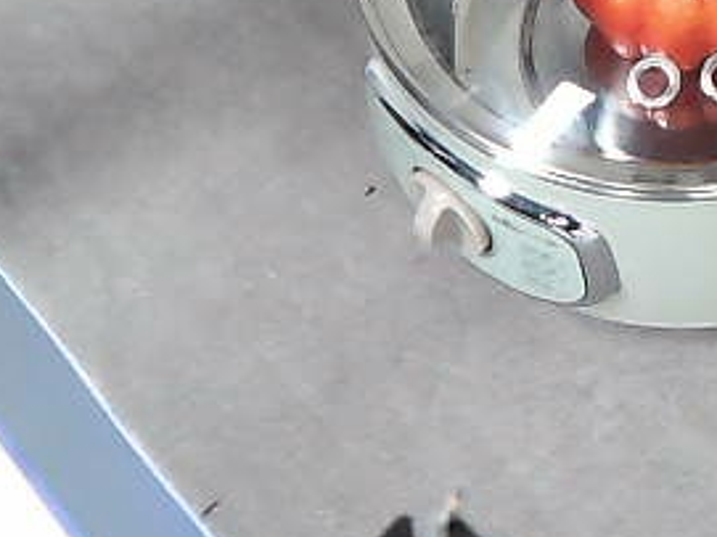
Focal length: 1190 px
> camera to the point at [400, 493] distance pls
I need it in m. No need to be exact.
That's 0.49 metres.
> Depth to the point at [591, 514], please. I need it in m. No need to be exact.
Looks like 0.47 metres.
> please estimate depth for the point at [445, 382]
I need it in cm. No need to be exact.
It's 50 centimetres away.
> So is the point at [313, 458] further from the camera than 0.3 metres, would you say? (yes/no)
yes
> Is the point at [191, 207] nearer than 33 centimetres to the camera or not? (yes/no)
no
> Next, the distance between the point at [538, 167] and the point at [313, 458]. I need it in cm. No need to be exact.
My estimate is 18 centimetres.
